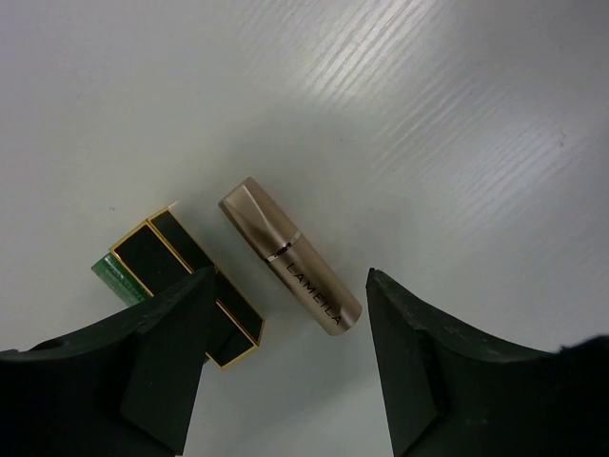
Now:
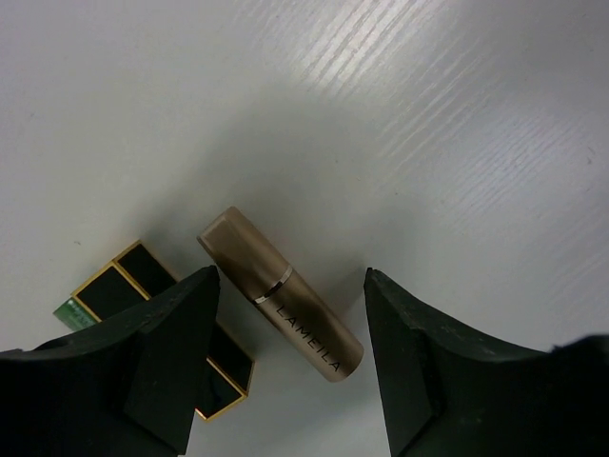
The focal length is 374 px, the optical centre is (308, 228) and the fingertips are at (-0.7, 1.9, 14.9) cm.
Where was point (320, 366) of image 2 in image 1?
[323, 320]
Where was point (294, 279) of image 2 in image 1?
[302, 241]
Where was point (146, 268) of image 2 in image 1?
[174, 230]
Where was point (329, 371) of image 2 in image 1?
[331, 325]
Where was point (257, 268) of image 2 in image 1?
[270, 228]
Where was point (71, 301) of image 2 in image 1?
[108, 256]
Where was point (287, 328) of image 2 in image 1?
[295, 284]
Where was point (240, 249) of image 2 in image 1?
[255, 213]
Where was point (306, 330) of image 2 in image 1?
[312, 286]
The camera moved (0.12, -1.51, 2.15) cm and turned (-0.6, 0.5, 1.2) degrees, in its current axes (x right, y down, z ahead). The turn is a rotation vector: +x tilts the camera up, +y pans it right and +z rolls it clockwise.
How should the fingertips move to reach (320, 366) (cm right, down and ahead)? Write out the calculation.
Match in image 1: (323, 320)
Lens distortion: small
Without the rotation = (323, 320) rotated by (0.6, -0.5, -1.2) degrees = (322, 316)
Shift in y = 316 - 366 = -50 px
Pixels from centre = 316 - 228 = 88 px
Depth = (focal length · move down - pixels from centre · move ahead) / shift = (374 · (-1.51) - 88 · 2.15) / (-50) = (-564.74 - 189.2) / (-50) = -753.94 / (-50) = 15.1 cm
Right of the camera = (x - centre x) · depth / focal length = (320 - 308) · 15.1 / 374 = 0.5 cm
Down from the camera = (y - centre y) · depth / focal length = (366 - 228) · 15.1 / 374 = 5.6 cm
From the fingertips = (right, down, depth) - fingertips = (0.5, 5.6, 15.1) - (-0.7, 1.9, 14.9) = (1.2, 3.7, 0.2) cm
Would closing now pinch that exact spot? no
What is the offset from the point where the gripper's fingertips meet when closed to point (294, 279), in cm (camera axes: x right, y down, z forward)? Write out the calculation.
Match in image 1: (302, 241)
Lens distortion: small
Without the rotation = (302, 241) rotated by (0.6, -0.5, -1.2) degrees = (299, 237)
Shift in y = 237 - 279 = -42 px
Pixels from centre = 237 - 228 = 9 px
Depth = (focal length · move down - pixels from centre · move ahead) / shift = (374 · (-1.51) - 9 · 2.15) / (-42) = (-564.74 - 19.35) / (-42) = -584.09 / (-42) = 13.9 cm
Right of the camera = (x - centre x) · depth / focal length = (294 - 308) · 13.9 / 374 = -0.5 cm
Down from the camera = (y - centre y) · depth / focal length = (279 - 228) · 13.9 / 374 = 1.9 cm
From the fingertips = (right, down, depth) - fingertips = (-0.5, 1.9, 13.9) - (-0.7, 1.9, 14.9) = (0.2, 0.0, -1.0) cm
Would closing now pinch that exact spot? yes
